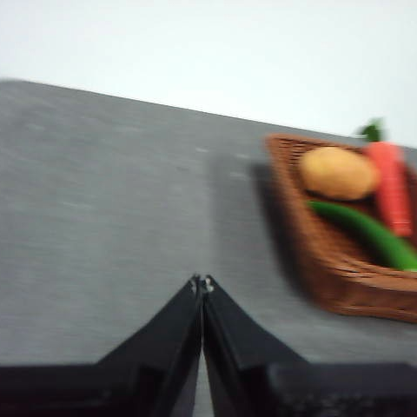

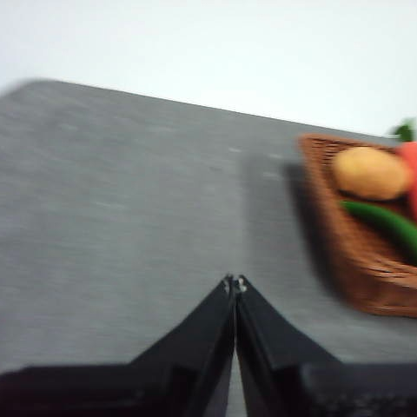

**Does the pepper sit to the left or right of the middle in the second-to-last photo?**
right

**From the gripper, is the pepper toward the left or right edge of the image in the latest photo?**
right

